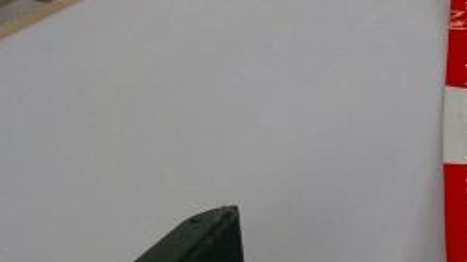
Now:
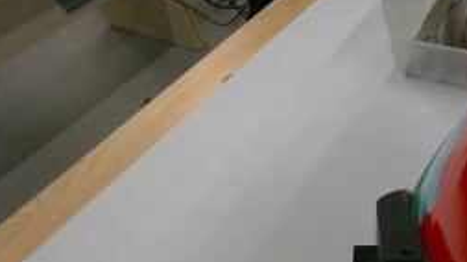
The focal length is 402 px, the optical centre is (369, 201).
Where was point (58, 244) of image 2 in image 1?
[70, 14]
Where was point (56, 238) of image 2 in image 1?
[70, 10]
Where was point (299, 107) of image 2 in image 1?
out of view
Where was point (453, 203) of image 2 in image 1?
moved
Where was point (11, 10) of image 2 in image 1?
out of view
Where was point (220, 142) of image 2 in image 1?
out of view
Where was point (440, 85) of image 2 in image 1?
out of view
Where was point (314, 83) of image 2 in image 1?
out of view
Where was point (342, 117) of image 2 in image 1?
out of view
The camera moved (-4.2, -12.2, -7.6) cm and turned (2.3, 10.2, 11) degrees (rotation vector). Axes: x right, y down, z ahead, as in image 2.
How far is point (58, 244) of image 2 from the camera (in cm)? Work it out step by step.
In image 1: (70, 14)
Lens distortion: small
Corrected for the turn = (70, 14) rotated by (-2.3, -10.2, -11) degrees = (-89, 79)
Shift in y = 79 − 244 = -165 px
Pixels from centre = 79 − 201 = -122 px
Depth = (focal length × move down − pixels from centre × move ahead) ÷ shift = (402 × (-12.2) − (-122) × (-7.6)) ÷ (-165) = (-4904.4 − 927.2) ÷ (-165) = -5831.6 ÷ (-165) = 35.3 cm
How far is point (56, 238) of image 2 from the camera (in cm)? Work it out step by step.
In image 1: (70, 10)
Lens distortion: small
Corrected for the turn = (70, 10) rotated by (-2.3, -10.2, -11) degrees = (-90, 74)
Shift in y = 74 − 238 = -164 px
Pixels from centre = 74 − 201 = -127 px
Depth = (focal length × move down − pixels from centre × move ahead) ÷ shift = (402 × (-12.2) − (-127) × (-7.6)) ÷ (-164) = (-4904.4 − 965.2) ÷ (-164) = -5869.6 ÷ (-164) = 35.8 cm
